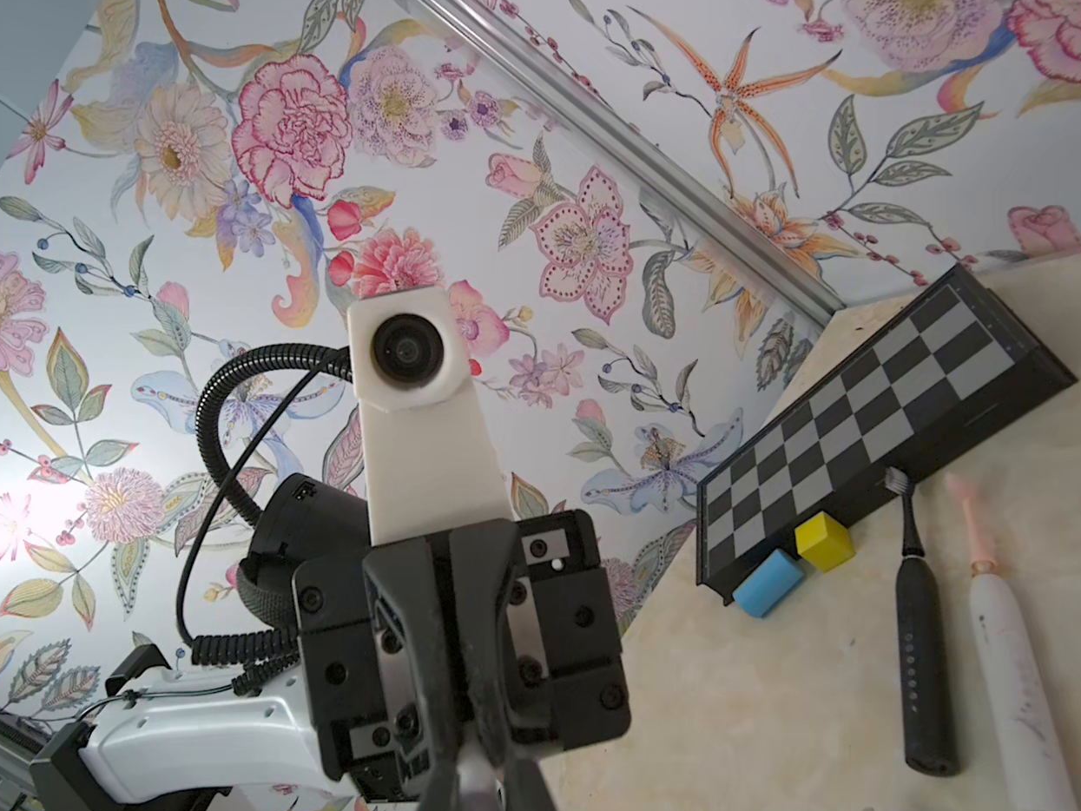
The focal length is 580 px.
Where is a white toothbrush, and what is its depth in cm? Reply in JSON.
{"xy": [1014, 681], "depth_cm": 30.4}
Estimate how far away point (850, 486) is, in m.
0.473
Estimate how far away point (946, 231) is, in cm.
54.0
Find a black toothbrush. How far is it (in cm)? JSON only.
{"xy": [921, 636], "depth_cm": 36.6}
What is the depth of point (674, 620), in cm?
65.6
